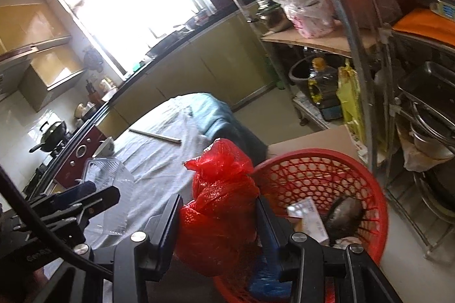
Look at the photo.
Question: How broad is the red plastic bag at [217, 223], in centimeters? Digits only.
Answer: 3.9

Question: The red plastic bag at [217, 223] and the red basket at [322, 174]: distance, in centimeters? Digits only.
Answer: 24.1

